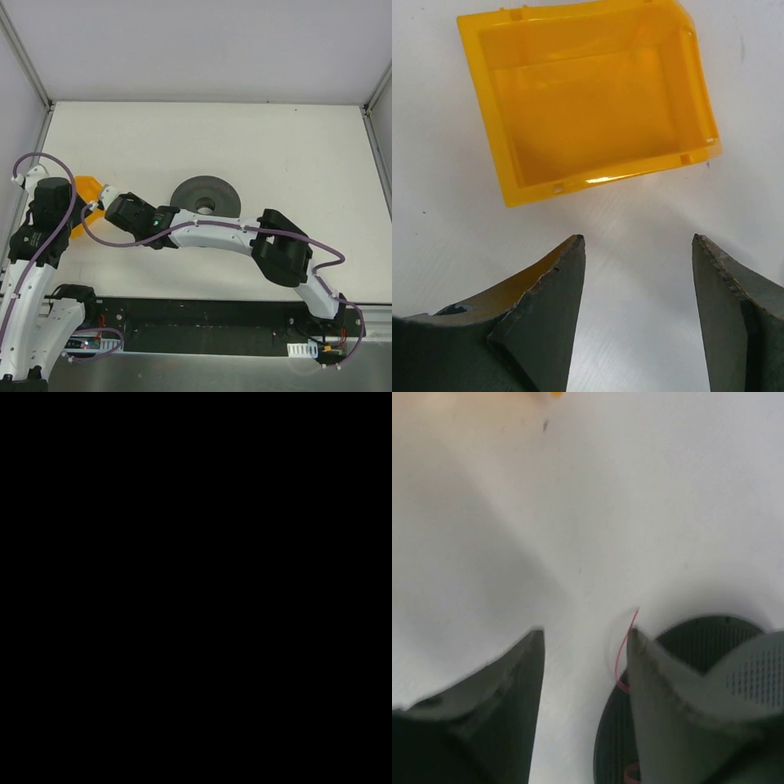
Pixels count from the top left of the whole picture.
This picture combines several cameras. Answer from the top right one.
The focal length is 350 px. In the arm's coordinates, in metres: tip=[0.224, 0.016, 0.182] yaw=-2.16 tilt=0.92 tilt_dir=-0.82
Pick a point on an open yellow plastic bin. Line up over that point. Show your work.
Open yellow plastic bin: pixel (587, 98)
Going straight down, the gripper lands at: (585, 228)
Offset right in the picture ≈ 0.000 m
Offset up in the picture ≈ 0.115 m
Picture right, in the arm's axes = (cos(yaw), sin(yaw)) = (cos(-2.16), sin(-2.16)) = (-0.556, -0.831)
Picture up, in the arm's axes = (-sin(yaw), cos(yaw)) = (0.831, -0.556)
Move = offset right × picture right + offset up × picture up = 0.000 × (-0.556, -0.831) + 0.115 × (0.831, -0.556) = (0.096, -0.064) m
Goal = tip + move = (0.224, 0.016) + (0.096, -0.064) = (0.320, -0.048) m
Distance to move = √(0.096² + (-0.064)²) = 0.115 m
Lined up to begin with (within 0.02 m)? 0.115 ≥ 0.02, so no
